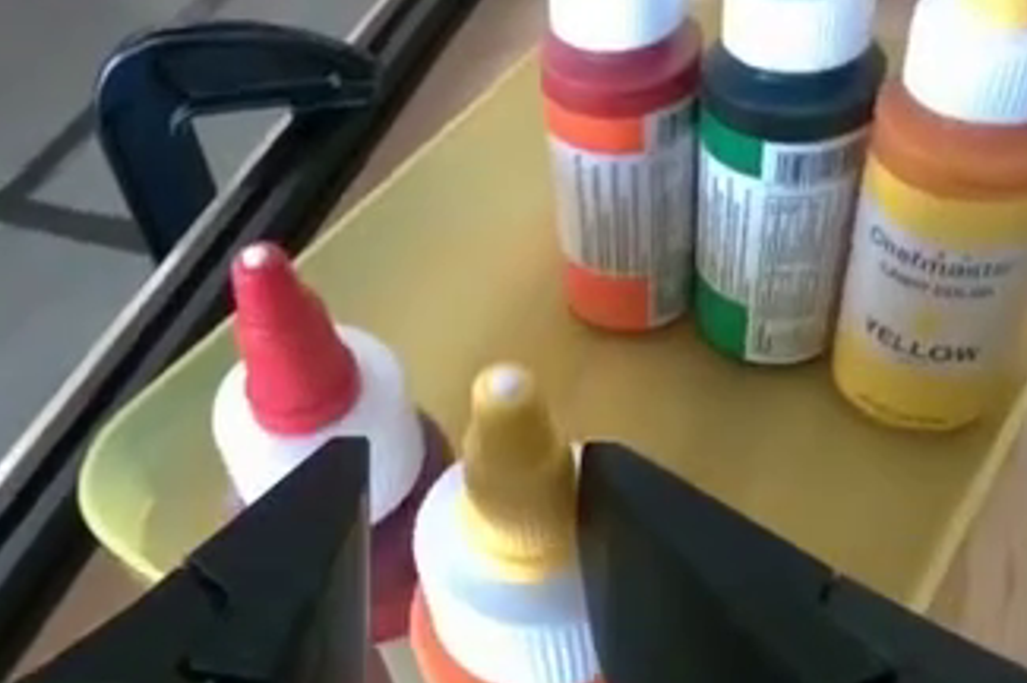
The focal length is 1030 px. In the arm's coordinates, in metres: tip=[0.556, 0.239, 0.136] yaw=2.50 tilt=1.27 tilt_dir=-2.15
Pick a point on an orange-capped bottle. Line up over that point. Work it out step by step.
Orange-capped bottle: at (507, 592)
Going straight down, the gripper lands at: (493, 495)
Gap right in the image ≈ 0.001 m
Gap up in the image ≈ -0.006 m
Image right, in the arm's axes = (cos(yaw), sin(yaw)) = (cos(2.50), sin(2.50)) = (-0.801, 0.598)
Image up, in the arm's axes = (-sin(yaw), cos(yaw)) = (-0.598, -0.801)
Move = gap right * image right + gap up * image up = 0.001 * (-0.801, 0.598) + (-0.006) * (-0.598, -0.801) = (0.003, 0.005) m
Target = tip + move = (0.556, 0.239) + (0.003, 0.005) = (0.559, 0.244) m
Distance to move = sqrt(0.003^2 + 0.005^2) = 0.006 m
Lined up already (within 0.02 m)? 0.006 < 0.02, so yes
